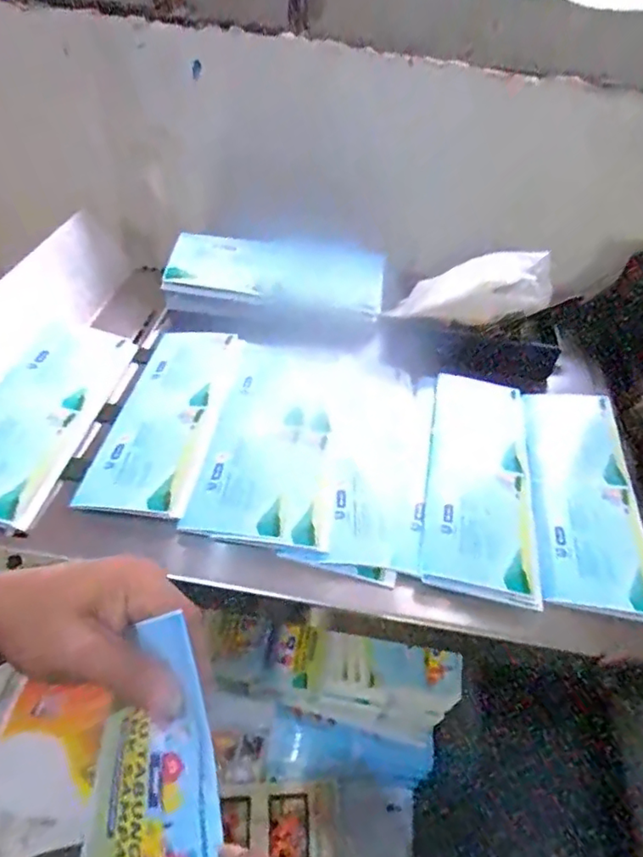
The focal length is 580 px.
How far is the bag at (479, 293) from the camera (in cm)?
78.6
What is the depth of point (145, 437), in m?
0.670
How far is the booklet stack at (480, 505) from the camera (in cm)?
64.6
